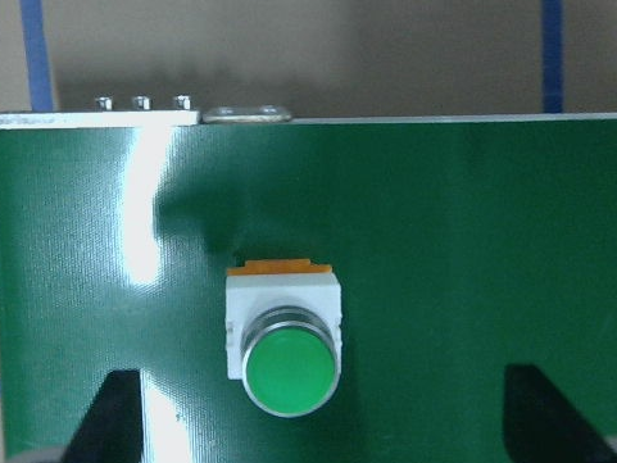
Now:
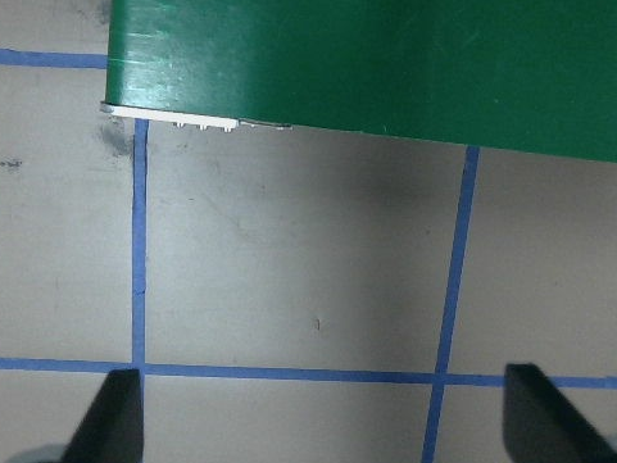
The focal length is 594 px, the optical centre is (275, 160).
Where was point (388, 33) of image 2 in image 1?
[417, 357]
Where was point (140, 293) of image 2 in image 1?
out of view
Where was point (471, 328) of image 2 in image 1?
out of view
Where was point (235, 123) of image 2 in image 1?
out of view
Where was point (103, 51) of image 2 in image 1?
hidden
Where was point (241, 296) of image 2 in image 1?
out of view
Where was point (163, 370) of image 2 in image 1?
out of view
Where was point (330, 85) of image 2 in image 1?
[341, 445]
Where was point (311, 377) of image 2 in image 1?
out of view
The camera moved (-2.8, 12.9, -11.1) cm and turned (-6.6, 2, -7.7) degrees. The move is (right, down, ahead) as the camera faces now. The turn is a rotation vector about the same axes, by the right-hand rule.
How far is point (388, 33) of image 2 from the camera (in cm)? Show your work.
In image 1: (417, 357)
Lens distortion: small
Corrected for the turn = (417, 357) rotated by (6.6, -2, 7.7) degrees = (369, 298)
Shift in y = 298 - 33 = 265 px
Pixels from centre = 298 - 160 = 138 px
Depth = (focal length * move down - pixels from centre * move ahead) / shift = (594 * 12.9 - 138 * (-11.1)) / 265 = (7662.6 - (-1531.8)) / 265 = 9194.4 / 265 = 34.7 cm
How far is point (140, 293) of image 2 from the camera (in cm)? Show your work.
In image 1: out of view, so can't triangulate
Depth ~ 45.5 cm
